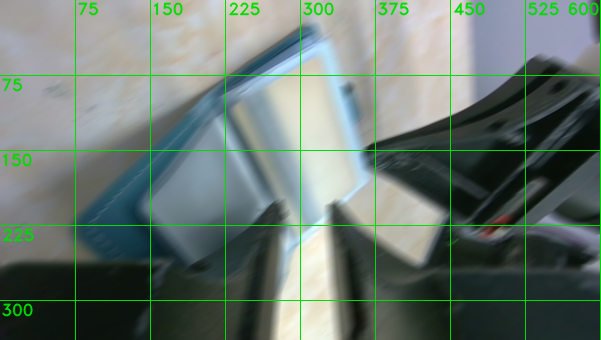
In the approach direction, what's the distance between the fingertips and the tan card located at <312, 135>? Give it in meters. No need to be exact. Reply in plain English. 0.04 m.
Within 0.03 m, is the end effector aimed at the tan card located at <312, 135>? Yep.
